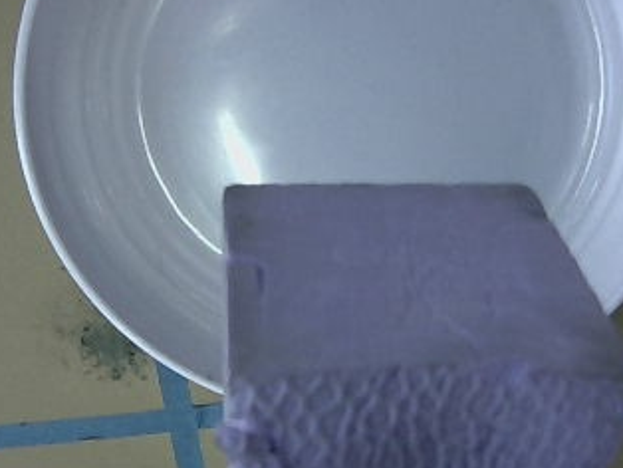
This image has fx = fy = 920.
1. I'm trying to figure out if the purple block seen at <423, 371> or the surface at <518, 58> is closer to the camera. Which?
The purple block seen at <423, 371>.
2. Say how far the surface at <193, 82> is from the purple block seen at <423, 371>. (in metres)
About 0.181 m.
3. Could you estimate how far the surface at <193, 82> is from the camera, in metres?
About 0.280 m.
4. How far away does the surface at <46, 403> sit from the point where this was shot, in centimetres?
About 33.4 cm.
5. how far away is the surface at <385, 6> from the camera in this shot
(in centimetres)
About 27.1 cm.
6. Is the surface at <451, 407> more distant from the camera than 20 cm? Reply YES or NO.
NO.
